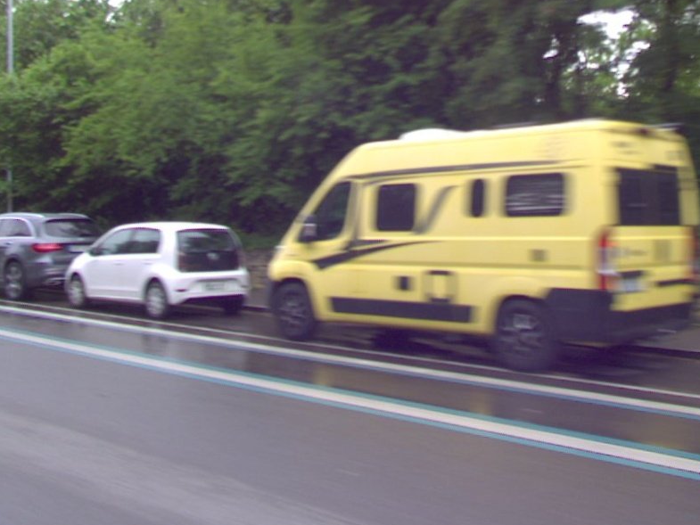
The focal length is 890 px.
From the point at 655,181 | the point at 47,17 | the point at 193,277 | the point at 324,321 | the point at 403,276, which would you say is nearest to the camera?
the point at 655,181

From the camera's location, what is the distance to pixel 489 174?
362 inches

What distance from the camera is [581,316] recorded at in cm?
845

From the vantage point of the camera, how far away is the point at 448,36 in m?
14.6

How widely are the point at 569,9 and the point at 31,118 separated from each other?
14075mm

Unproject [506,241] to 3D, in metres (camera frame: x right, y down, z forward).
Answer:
(1.59, -0.21, 9.00)

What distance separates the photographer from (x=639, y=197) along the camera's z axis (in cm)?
890

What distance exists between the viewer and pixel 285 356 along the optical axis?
17.6 metres

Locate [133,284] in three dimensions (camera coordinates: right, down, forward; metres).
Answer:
(-3.42, 0.33, 14.25)

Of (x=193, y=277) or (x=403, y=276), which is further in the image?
(x=193, y=277)

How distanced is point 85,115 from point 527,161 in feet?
52.3

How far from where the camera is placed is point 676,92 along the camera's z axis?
49.1 ft

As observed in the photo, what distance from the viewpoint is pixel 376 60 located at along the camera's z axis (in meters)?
15.8

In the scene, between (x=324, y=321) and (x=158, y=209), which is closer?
(x=324, y=321)

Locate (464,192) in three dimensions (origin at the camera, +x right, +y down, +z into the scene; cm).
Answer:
(123, -72, 940)

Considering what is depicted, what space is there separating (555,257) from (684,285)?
184cm

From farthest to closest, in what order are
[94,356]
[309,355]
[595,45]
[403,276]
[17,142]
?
[17,142], [309,355], [94,356], [595,45], [403,276]

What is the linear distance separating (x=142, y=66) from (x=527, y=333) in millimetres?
12794

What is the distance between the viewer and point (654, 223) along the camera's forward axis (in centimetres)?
895

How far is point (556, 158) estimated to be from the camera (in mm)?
8603

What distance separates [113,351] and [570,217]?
8.68m

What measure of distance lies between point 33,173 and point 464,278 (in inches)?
649

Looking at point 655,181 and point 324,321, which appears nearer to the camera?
point 655,181
